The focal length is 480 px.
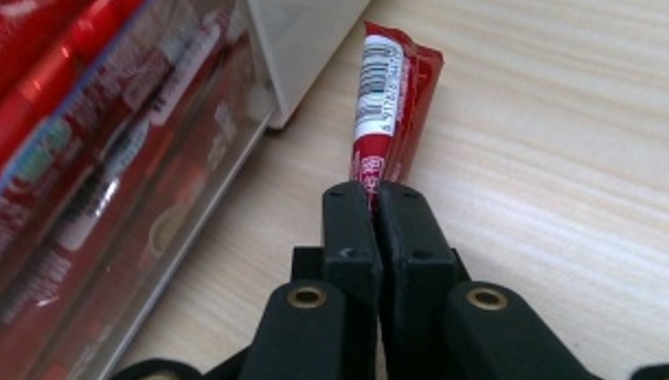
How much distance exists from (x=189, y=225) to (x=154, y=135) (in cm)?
3.1

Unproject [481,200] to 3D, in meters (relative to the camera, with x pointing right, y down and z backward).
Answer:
(0.043, 0.003, -0.142)

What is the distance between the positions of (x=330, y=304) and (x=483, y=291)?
2.3 centimetres

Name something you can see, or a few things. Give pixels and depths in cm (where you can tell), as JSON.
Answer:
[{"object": "single red sachet", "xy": [389, 104], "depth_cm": 11.9}, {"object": "clear tray", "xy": [77, 185]}]

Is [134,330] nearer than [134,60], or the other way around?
[134,60]

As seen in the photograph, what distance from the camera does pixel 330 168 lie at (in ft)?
0.499

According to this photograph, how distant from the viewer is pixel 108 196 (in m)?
0.093

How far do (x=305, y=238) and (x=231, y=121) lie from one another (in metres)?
0.041

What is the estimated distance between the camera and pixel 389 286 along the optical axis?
0.259 ft

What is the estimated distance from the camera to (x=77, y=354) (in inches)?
4.00

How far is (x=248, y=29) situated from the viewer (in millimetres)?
109

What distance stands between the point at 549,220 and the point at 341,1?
0.287 ft

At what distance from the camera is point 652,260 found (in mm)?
129

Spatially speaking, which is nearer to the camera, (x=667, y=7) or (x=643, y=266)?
(x=643, y=266)

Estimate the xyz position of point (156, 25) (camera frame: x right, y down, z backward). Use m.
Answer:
(-0.032, -0.030, -0.085)

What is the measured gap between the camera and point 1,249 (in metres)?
0.076

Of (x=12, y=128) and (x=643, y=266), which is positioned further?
(x=643, y=266)

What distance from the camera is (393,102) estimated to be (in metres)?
0.120
